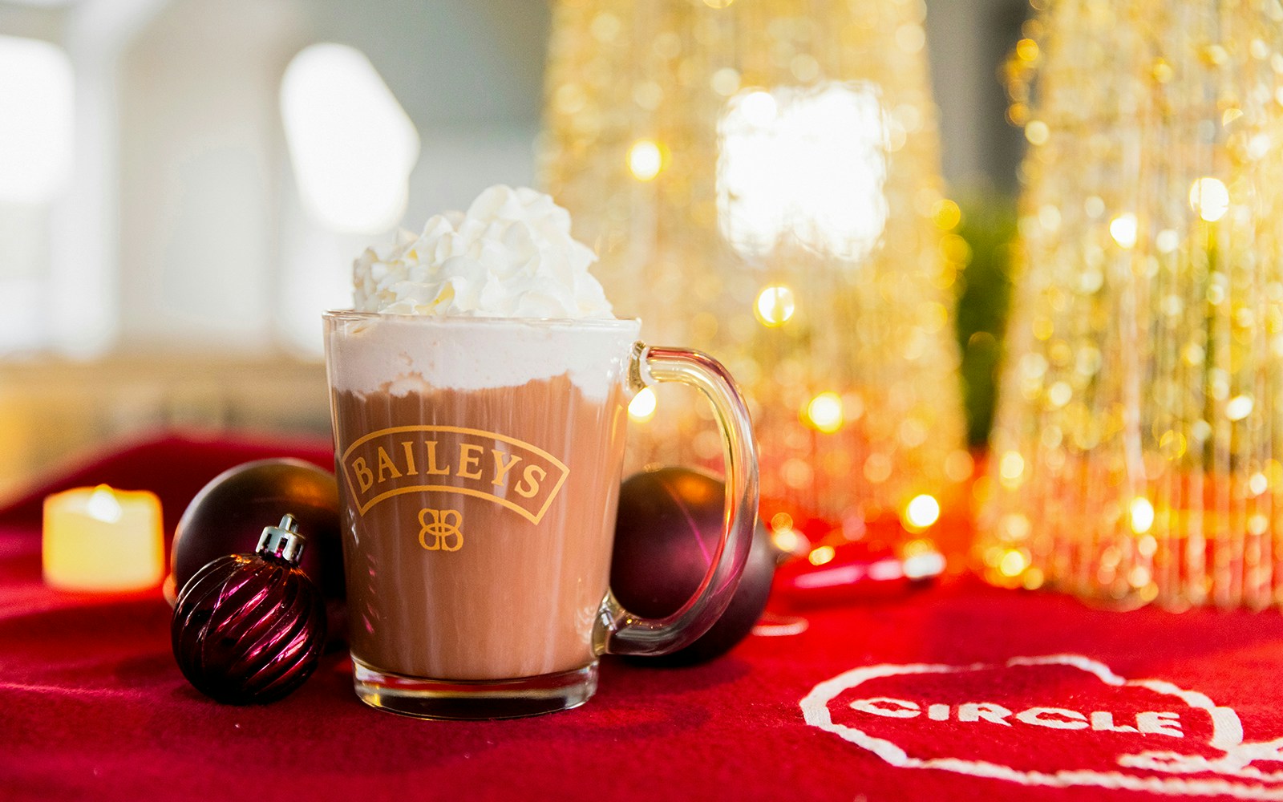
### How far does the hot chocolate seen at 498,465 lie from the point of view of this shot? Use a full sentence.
The image puts the hot chocolate seen at 498,465 at a depth of 0.411 m.

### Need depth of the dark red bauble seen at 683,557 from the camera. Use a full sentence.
The estimated depth of the dark red bauble seen at 683,557 from the camera is 0.468 m.

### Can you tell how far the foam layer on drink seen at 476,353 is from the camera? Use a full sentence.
Relative to the camera, the foam layer on drink seen at 476,353 sits at a depth of 0.405 m.

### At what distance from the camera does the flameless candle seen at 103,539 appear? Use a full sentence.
Relative to the camera, the flameless candle seen at 103,539 sits at a depth of 0.568 m.

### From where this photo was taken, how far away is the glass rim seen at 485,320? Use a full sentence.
In this image, the depth of the glass rim seen at 485,320 is roughly 0.404 m.

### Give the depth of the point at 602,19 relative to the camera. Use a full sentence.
The point at 602,19 lies at roughly 0.692 m from the camera.

